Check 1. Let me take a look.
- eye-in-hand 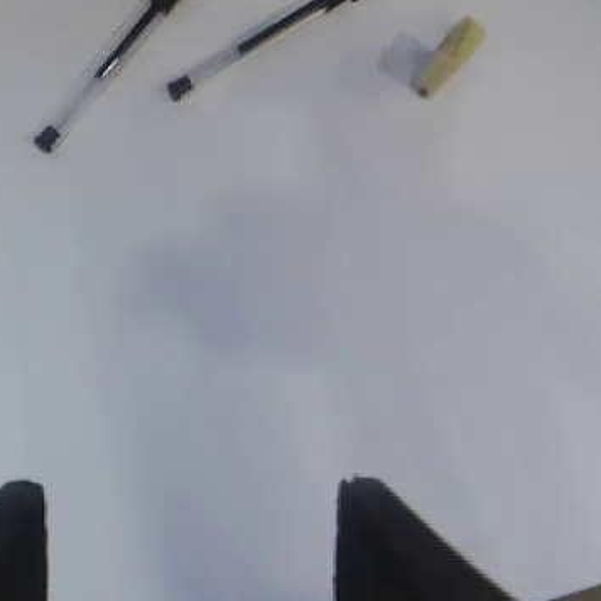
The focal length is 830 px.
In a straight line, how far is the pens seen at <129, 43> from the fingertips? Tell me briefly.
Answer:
About 28.8 centimetres from the pens seen at <129, 43>.
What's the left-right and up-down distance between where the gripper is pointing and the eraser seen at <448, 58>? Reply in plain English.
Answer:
Needs 10.9 centimetres right and 4.9 centimetres up to point at the eraser seen at <448, 58>.
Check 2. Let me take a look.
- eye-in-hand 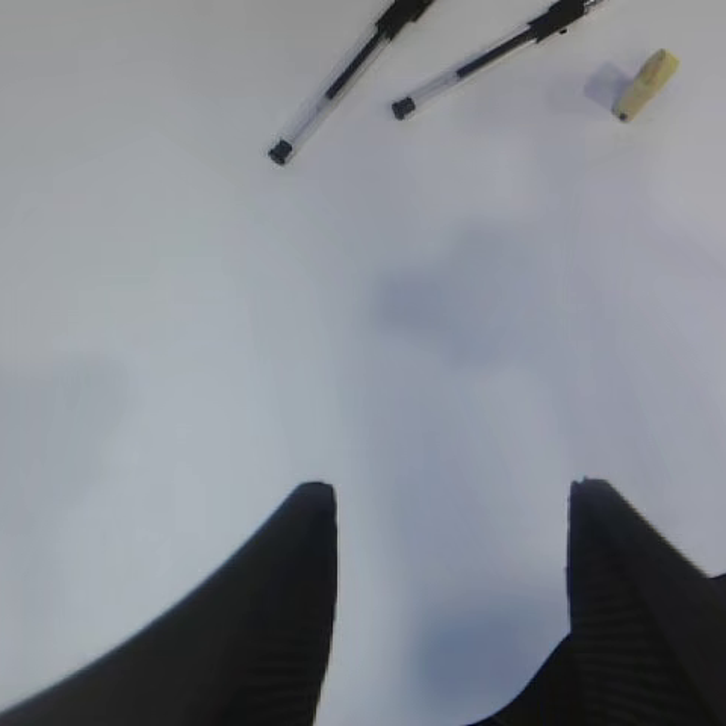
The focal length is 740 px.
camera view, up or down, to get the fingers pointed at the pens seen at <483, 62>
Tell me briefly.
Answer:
Needs to go up.
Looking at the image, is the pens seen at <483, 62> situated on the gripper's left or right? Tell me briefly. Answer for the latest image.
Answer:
Right!
